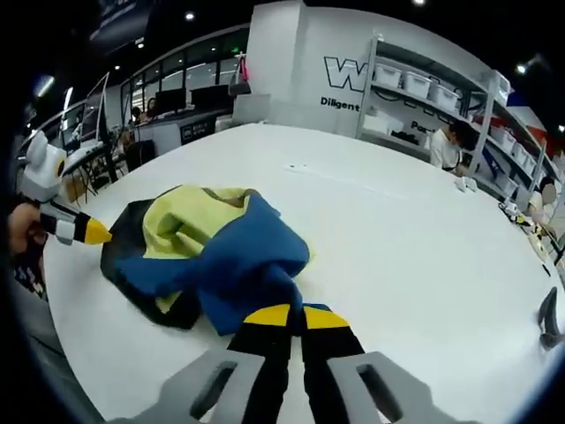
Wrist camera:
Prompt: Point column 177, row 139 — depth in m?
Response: 1.60 meters

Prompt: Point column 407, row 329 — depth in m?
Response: 0.15 meters

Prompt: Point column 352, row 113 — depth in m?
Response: 2.09 meters

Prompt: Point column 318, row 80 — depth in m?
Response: 1.95 meters

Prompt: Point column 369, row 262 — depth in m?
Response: 0.23 meters

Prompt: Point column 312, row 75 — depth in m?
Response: 1.92 meters

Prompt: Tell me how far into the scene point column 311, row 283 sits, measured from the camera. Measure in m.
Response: 0.20 meters

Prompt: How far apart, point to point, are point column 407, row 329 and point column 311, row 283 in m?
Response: 0.12 meters

